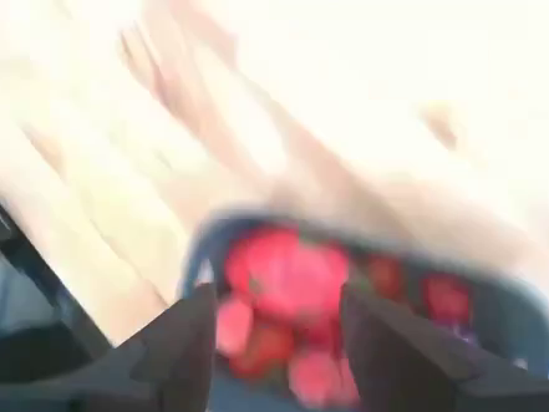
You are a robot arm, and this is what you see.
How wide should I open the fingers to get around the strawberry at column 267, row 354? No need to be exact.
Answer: 21 mm.
